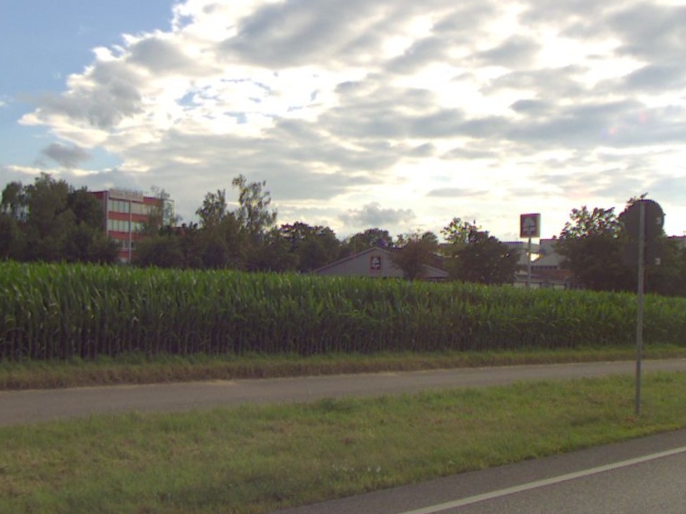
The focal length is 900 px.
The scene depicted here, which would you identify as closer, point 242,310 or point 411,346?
point 242,310

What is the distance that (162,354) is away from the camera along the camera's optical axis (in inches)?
648

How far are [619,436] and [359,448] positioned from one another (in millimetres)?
3372

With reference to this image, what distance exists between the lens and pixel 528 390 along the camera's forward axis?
17501 millimetres

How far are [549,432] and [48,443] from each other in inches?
235

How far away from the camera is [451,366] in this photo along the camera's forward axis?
2228 cm

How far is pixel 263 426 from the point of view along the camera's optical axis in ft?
38.1

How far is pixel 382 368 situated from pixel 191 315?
16.0 feet

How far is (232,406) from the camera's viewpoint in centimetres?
1253

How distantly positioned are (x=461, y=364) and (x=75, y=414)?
13.2 meters

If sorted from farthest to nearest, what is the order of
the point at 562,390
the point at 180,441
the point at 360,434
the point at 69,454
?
the point at 562,390
the point at 360,434
the point at 180,441
the point at 69,454

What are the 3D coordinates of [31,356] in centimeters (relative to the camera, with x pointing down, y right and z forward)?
(166, -541, 1495)

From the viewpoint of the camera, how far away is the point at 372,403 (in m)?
14.1

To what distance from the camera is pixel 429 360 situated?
72.2 feet

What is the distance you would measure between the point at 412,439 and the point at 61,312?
8028 mm

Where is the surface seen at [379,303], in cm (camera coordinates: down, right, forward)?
(110, 85, 2230)

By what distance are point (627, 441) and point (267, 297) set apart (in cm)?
1005

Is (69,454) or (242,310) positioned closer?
(69,454)

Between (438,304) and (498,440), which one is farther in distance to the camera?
(438,304)

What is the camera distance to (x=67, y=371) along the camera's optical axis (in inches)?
565

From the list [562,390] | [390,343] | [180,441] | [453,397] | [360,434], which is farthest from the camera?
[390,343]

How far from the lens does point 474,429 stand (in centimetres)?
1160

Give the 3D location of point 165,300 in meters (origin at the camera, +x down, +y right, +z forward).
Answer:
(0.81, -3.48, 17.28)
